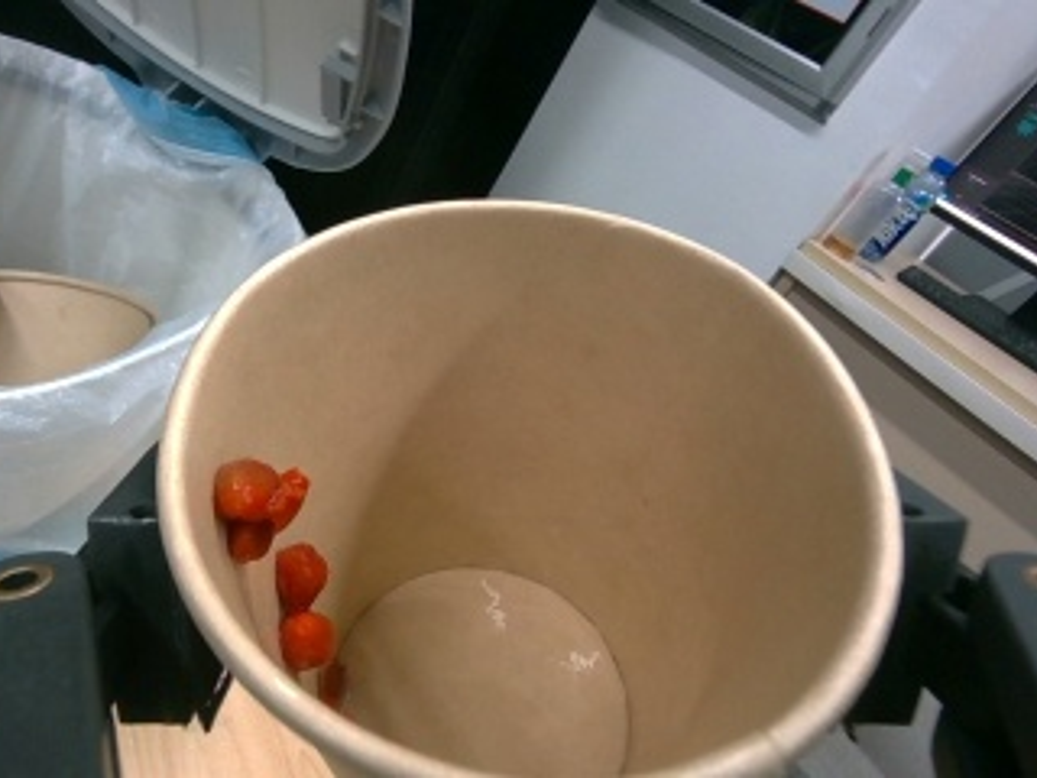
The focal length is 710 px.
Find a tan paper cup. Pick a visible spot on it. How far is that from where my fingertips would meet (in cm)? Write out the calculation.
Where the fingertips would meet: at (484, 430), depth ≈ 11.2 cm
Tan paper cup: at (565, 416), depth ≈ 12.5 cm
Ahead = object depth − fingertip depth = 12.5 − 11.2 = 1.3 cm
Right of the fingertips ≈ 1.5 cm
Down from the fingertips ≈ -0.2 cm
Straight-line distance = √(ahead² + right² + down²) = √(1.3² + 1.5² + (-0.2)²) = 2.0 cm
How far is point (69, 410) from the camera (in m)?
0.168
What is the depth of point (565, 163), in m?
1.606
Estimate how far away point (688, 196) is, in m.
1.412
